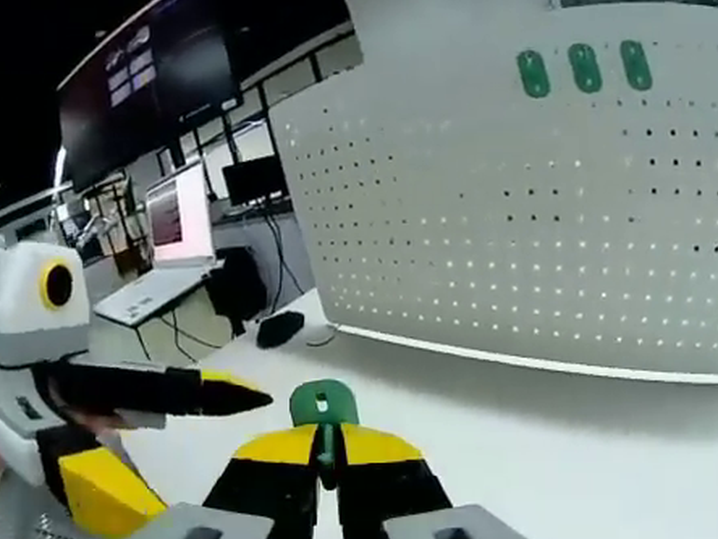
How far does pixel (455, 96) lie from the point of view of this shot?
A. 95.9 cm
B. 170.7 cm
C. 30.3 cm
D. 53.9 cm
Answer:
C.
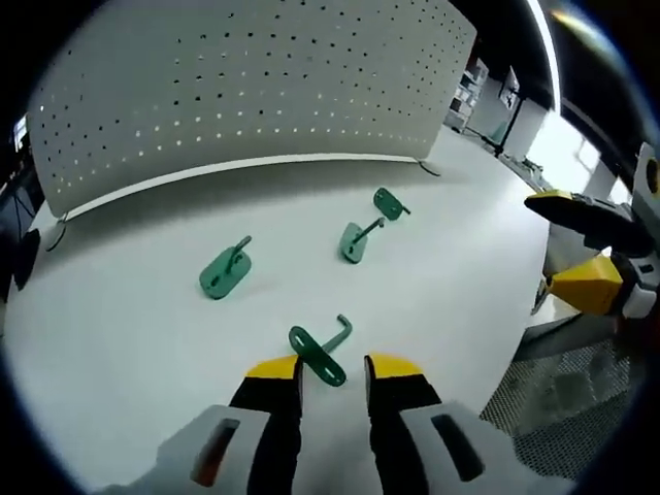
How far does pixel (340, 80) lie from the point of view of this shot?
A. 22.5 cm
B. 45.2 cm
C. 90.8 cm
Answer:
A.
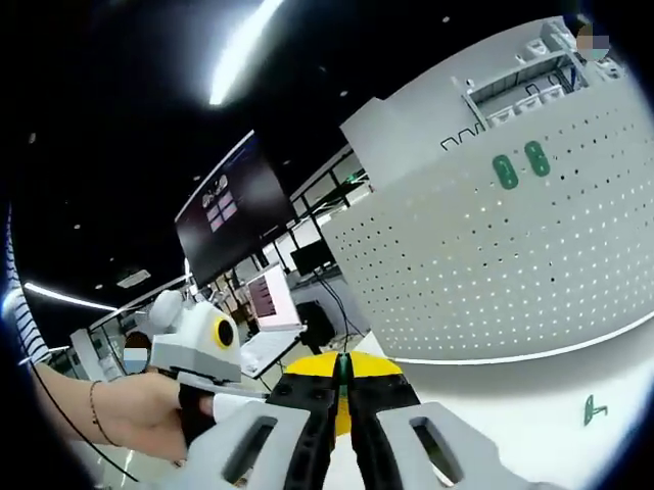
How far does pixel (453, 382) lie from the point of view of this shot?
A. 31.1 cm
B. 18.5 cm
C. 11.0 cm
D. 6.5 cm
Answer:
A.
